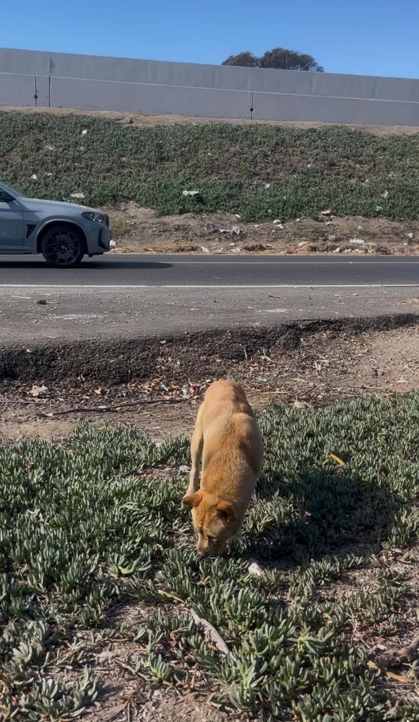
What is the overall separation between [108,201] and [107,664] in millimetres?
21474

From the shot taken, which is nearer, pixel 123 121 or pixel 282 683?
pixel 282 683

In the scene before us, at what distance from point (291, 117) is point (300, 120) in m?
0.57

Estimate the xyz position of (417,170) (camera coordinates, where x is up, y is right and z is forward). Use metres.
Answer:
(8.67, 9.47, 30.12)

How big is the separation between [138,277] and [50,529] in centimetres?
941

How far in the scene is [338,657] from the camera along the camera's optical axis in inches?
118

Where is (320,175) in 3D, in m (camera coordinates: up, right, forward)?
(7.86, 4.71, 28.11)

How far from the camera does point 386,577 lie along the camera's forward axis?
3.65 m

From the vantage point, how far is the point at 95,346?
7590mm

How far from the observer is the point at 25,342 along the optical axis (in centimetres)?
750

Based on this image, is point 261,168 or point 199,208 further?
point 261,168

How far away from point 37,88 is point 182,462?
35080 mm

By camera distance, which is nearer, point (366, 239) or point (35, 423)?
point (35, 423)

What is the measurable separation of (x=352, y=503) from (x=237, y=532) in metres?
1.05

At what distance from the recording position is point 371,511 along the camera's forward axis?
4.30m

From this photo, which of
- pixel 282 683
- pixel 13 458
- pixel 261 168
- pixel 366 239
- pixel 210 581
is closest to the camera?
pixel 282 683

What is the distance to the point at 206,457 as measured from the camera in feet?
13.3

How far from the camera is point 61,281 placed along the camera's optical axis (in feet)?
38.7

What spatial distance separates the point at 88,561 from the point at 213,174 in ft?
82.2

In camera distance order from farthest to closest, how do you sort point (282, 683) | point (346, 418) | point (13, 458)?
1. point (346, 418)
2. point (13, 458)
3. point (282, 683)

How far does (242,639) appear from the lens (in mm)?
3051

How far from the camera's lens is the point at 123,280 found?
40.8 ft

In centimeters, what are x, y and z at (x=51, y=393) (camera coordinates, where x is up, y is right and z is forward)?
(-33, -161, 674)
